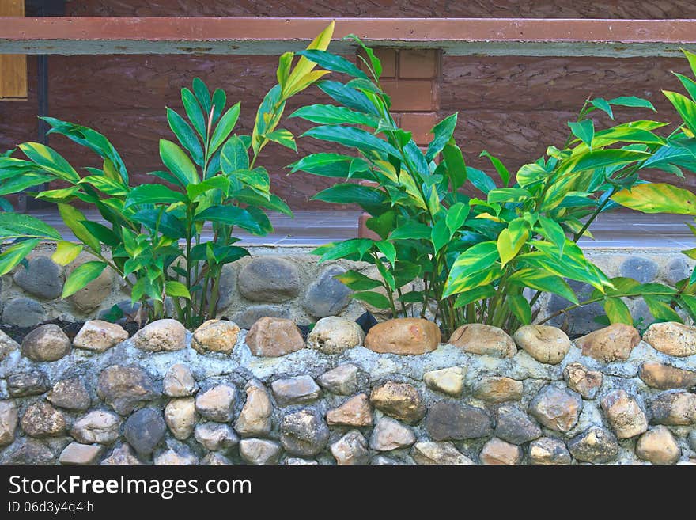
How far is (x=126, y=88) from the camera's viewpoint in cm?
517

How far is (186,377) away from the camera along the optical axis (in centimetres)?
240

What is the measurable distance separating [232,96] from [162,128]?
49 cm

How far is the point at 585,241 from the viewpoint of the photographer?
320cm

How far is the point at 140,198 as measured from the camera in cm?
229

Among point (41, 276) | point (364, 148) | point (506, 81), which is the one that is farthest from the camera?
point (506, 81)

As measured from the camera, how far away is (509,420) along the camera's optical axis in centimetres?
237

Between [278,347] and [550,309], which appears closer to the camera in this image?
[278,347]

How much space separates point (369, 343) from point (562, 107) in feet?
10.9

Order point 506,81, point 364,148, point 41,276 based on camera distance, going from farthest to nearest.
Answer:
point 506,81 → point 41,276 → point 364,148

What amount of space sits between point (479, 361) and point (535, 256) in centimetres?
37

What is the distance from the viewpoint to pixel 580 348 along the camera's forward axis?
247 cm

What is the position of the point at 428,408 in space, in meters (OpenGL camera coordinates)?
(0.23, -0.43, -2.39)

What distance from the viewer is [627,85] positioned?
5.22 meters

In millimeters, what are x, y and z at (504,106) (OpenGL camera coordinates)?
(1004, 986, -5254)

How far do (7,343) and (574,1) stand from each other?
13.4ft

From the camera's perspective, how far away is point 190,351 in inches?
97.3

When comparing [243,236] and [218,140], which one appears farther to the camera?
[243,236]

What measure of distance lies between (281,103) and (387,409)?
1027 millimetres

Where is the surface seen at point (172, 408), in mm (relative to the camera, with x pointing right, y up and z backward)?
(-518, -435, -2404)

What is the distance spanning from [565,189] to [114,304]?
5.30 feet

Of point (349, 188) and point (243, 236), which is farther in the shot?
point (243, 236)

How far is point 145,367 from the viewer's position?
8.05 ft
